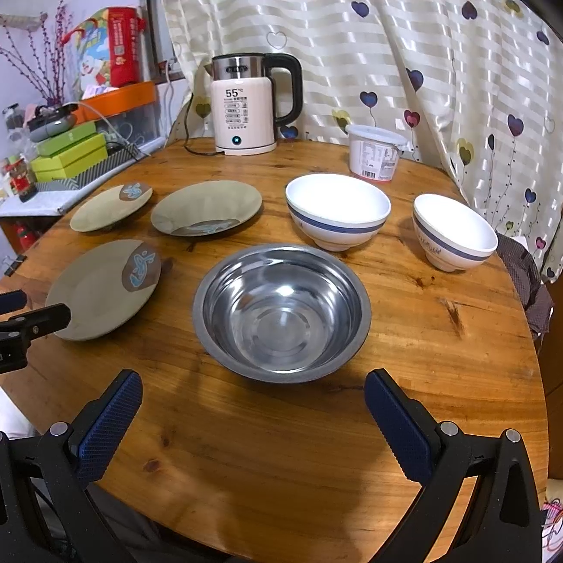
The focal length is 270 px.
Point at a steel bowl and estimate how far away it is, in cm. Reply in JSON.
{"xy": [282, 312], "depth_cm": 22.7}
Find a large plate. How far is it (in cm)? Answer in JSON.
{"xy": [102, 288], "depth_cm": 26.5}
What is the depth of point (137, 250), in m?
0.293
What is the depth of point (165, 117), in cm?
73.0
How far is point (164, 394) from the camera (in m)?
0.185
